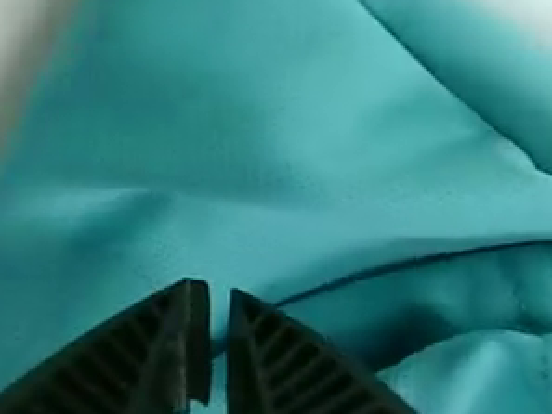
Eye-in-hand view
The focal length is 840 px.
Determine whether point (515, 281) or point (147, 349) is closer to the camera. Answer in a sentence.
Depth-wise, of point (515, 281) and point (147, 349), the nearer is point (147, 349).

How far does the camera sit from point (367, 99) (m)? Answer in a sentence.
The range from the camera to point (367, 99) is 0.144 m.

Using depth, how far is point (539, 95) from point (441, 398) (m)? Answer in a sentence.
A string stretched from point (539, 95) to point (441, 398) would measure 0.056 m.

Depth to point (539, 95), please. (in m) Answer in a sentence.
Point (539, 95) sits 0.151 m from the camera.

